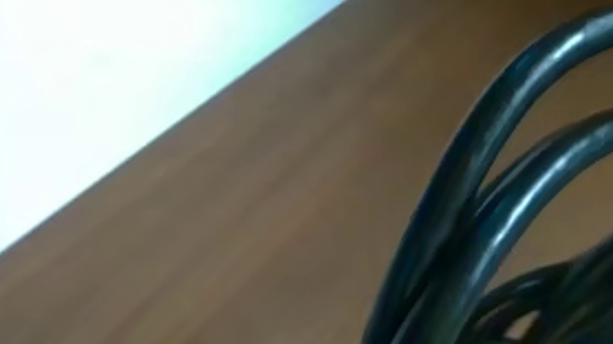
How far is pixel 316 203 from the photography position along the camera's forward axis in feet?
1.82

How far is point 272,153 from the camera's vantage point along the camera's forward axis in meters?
0.59

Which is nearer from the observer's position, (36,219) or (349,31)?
(36,219)

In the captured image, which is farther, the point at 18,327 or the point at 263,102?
the point at 263,102

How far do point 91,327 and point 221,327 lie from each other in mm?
83

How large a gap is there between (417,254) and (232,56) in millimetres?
564

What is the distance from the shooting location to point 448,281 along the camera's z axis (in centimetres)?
9.6

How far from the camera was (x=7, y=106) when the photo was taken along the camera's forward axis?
46.7cm

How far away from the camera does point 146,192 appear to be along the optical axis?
555 millimetres

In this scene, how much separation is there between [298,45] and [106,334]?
359 millimetres

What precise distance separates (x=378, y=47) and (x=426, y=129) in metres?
0.13

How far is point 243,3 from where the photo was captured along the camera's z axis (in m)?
0.63

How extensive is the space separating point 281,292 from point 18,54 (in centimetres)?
22.3

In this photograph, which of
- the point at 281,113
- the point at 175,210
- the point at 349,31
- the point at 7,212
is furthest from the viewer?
the point at 349,31

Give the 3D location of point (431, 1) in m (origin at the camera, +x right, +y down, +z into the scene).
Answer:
(0.137, -0.185, 0.787)

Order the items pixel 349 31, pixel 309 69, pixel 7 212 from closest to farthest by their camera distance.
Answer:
pixel 7 212 < pixel 309 69 < pixel 349 31

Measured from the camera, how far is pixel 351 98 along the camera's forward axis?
2.145ft

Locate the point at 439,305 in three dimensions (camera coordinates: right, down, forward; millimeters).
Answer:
(18, 18, 96)

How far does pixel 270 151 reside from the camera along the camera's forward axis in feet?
1.95

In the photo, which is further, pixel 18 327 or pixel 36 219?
pixel 36 219

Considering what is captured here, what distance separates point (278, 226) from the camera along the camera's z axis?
21.06 inches

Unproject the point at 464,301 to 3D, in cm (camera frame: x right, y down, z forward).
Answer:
(2.2, 1.8, 9.6)

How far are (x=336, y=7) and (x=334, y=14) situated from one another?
0.46 inches
